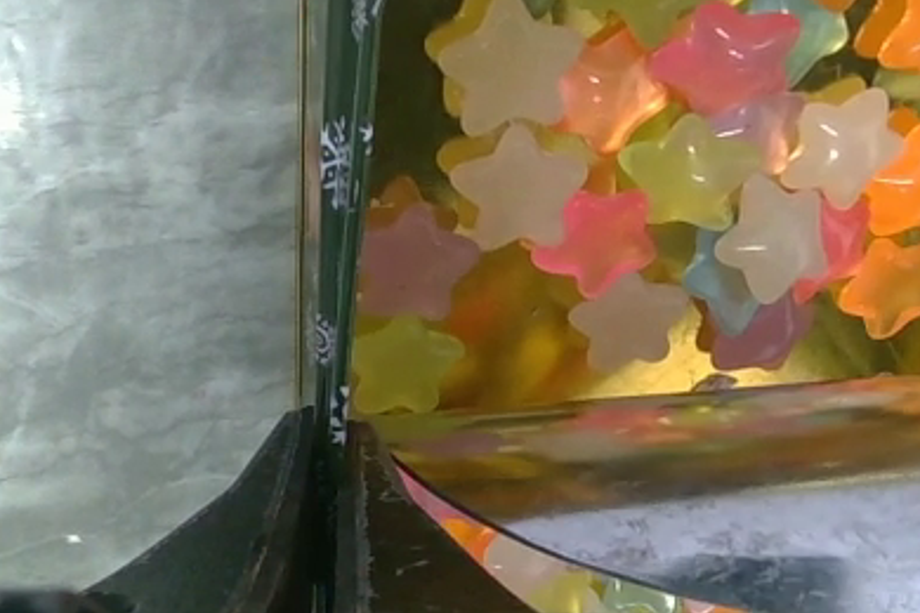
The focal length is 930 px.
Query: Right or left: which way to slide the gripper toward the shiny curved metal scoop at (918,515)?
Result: Right.
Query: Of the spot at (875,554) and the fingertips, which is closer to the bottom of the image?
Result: The spot at (875,554).
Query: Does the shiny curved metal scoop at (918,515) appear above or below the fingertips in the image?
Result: Below.
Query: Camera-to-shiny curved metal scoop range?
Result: 14.5 cm.
